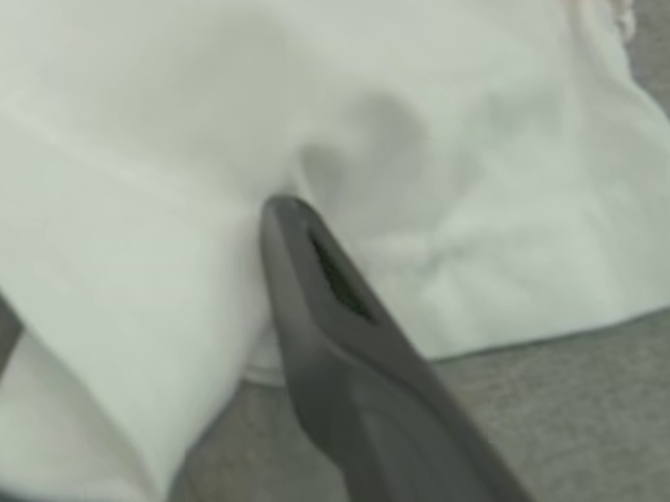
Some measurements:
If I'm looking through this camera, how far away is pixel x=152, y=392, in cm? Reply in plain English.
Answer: The estimated depth of pixel x=152, y=392 from the camera is 8.7 cm.
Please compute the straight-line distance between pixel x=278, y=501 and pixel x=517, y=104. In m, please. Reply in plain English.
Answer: distance from pixel x=278, y=501 to pixel x=517, y=104 is roughly 0.069 m
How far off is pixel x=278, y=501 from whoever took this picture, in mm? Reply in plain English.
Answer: The depth of pixel x=278, y=501 is 99 mm.
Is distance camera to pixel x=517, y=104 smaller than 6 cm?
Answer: no
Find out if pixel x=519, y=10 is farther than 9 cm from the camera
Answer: yes
